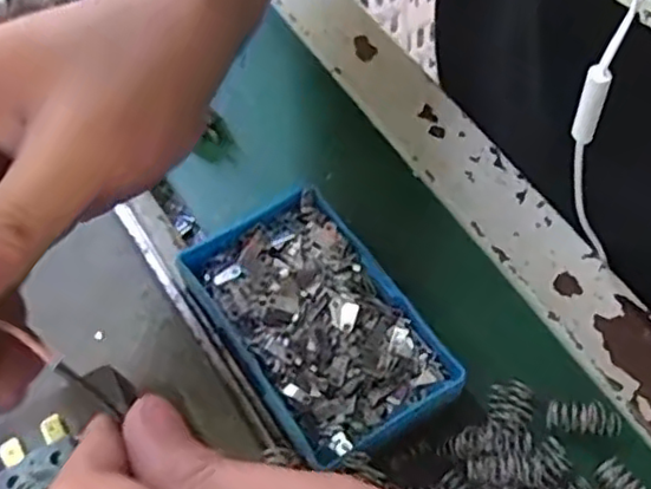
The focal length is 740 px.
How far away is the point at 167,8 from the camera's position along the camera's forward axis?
23.7 centimetres

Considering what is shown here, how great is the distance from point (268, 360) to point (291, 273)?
41 millimetres

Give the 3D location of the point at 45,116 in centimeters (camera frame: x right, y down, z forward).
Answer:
(-7.3, -3.3, 20.4)

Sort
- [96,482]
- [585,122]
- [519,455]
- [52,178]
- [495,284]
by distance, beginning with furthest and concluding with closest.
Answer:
[495,284]
[519,455]
[585,122]
[52,178]
[96,482]

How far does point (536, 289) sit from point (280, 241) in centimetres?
11.6

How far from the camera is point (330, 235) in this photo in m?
0.329

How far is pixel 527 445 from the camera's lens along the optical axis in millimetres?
286

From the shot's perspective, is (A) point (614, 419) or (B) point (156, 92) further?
(A) point (614, 419)

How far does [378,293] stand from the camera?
0.313 meters

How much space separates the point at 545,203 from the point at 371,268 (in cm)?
9.3

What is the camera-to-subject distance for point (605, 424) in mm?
290

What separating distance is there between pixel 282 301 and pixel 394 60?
149 mm

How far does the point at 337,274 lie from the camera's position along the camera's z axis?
323 millimetres

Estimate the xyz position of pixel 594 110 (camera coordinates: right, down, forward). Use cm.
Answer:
(9.1, -4.5, 25.0)

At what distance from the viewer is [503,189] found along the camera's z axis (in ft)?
1.149

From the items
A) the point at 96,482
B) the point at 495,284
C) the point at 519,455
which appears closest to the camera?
the point at 96,482

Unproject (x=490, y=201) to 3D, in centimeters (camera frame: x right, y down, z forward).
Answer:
(7.8, -2.0, 34.9)

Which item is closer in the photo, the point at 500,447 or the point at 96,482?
the point at 96,482

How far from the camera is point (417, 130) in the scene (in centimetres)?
37.2

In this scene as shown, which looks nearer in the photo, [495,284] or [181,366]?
[181,366]

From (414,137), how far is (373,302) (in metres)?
0.098

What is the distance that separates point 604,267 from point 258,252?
15.4 centimetres

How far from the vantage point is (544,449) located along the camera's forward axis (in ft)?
0.938
